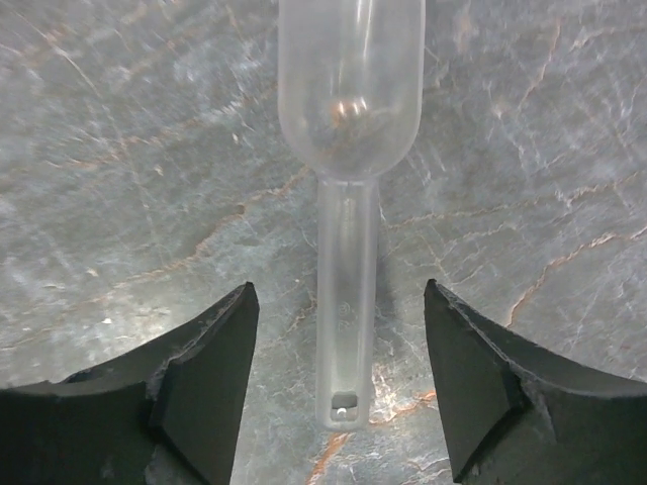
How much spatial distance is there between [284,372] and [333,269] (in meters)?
0.055

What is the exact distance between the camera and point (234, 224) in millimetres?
214

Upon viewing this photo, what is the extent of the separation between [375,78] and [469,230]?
9.0 centimetres

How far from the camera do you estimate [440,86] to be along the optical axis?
0.720ft

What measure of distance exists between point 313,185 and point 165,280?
85 mm

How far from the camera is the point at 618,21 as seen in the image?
0.732 ft

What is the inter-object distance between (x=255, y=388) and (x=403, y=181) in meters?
0.125

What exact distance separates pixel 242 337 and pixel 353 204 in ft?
0.344

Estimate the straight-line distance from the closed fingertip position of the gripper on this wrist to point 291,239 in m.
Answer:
0.071

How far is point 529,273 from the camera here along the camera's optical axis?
0.711 ft

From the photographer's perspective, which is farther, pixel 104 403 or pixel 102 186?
pixel 102 186

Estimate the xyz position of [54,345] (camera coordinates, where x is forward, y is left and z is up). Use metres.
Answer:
(0.210, 0.126, -0.048)

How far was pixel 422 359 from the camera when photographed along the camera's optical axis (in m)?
0.214

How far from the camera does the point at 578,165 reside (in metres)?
0.220

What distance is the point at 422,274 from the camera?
0.216 m

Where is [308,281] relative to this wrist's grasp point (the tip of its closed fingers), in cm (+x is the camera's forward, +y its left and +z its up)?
(6.5, 1.3, -0.2)

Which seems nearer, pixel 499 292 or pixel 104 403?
pixel 104 403

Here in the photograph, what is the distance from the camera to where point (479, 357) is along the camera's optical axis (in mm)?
89

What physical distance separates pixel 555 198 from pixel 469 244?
0.169 ft

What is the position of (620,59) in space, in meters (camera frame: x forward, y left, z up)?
(0.223, -0.158, 0.098)

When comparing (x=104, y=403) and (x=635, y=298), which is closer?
(x=104, y=403)

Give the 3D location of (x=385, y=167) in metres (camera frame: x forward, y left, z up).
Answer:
(0.217, -0.031, 0.038)

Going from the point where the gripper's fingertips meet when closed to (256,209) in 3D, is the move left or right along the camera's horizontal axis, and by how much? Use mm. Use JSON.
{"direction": "left", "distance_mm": 39}

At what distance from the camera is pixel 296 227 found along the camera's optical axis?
0.215 m

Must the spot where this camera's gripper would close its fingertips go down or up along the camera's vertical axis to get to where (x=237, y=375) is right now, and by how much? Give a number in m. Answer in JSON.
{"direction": "down", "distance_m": 0.020}
